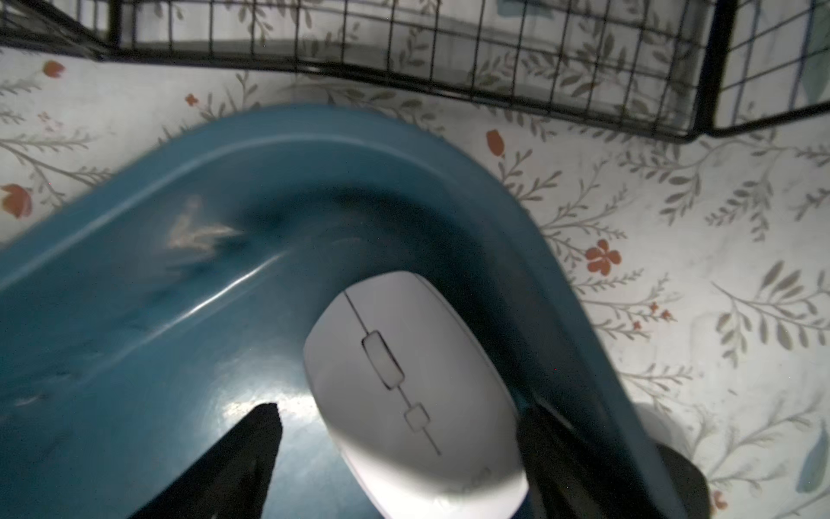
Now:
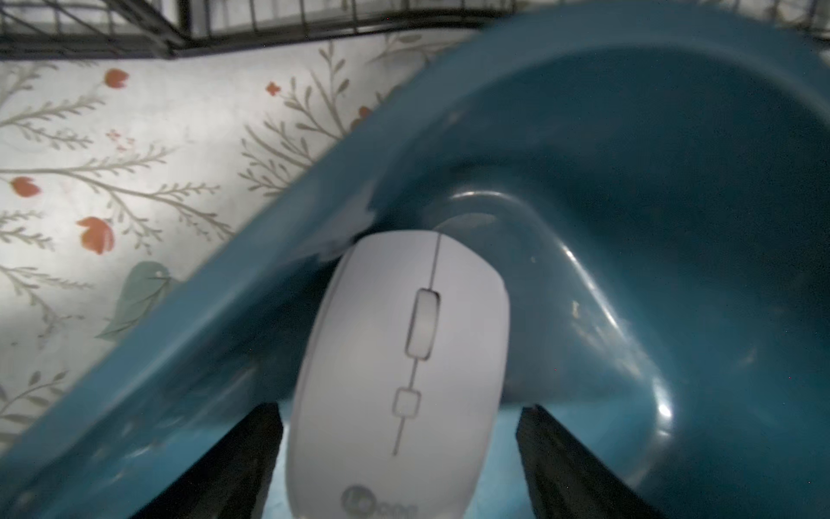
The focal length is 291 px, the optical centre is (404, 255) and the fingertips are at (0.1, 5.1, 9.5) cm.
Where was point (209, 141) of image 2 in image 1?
[129, 135]
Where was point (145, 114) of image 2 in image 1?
[75, 104]
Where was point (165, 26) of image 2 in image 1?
[84, 36]
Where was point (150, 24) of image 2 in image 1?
[68, 34]
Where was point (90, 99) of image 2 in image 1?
[28, 83]
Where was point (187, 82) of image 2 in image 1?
[116, 82]
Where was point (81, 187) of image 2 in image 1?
[9, 156]
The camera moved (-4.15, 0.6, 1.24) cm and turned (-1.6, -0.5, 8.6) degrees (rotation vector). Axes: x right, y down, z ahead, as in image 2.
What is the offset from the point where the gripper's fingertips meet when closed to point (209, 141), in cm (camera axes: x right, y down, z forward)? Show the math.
Match in image 1: (129, 135)
Lens distortion: small
With the camera's turn undone = (129, 135) rotated by (1.6, 0.5, -8.6) degrees = (116, 169)
Shift in x = 116 − 209 = -93 px
Pixels from centre = 116 − 404 = -288 px
Depth = (focal length × move right − pixels from centre × move ahead) / shift = (291 × (-4.15) − (-288) × 1.24) / (-93) = (-1207.65 − (-357.12)) / (-93) = -850.53 / (-93) = 9.1 cm
Right of the camera ≈ -6.1 cm
Down from the camera ≈ -3.4 cm
From the fingertips = (right, down, depth) − fingertips = (-6.1, -3.4, 9.1) − (0.1, 5.1, 9.5) = (-6.2, -8.5, -0.4) cm
Would closing now pinch that exact spot? no
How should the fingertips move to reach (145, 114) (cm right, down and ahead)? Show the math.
Match in image 1: (75, 104)
Lens distortion: small
With the camera's turn undone = (75, 104) rotated by (1.6, 0.5, -8.6) degrees = (57, 146)
Shift in x = 57 − 145 = -88 px
Pixels from centre = 57 − 404 = -347 px
Depth = (focal length × move right − pixels from centre × move ahead) / shift = (291 × (-4.15) − (-347) × 1.24) / (-88) = (-1207.65 − (-430.28)) / (-88) = -777.37 / (-88) = 8.8 cm
Right of the camera ≈ -7.8 cm
Down from the camera ≈ -4.0 cm
From the fingertips = (right, down, depth) − fingertips = (-7.8, -4.0, 8.8) − (0.1, 5.1, 9.5) = (-7.9, -9.1, -0.7) cm
Would closing now pinch that exact spot? no
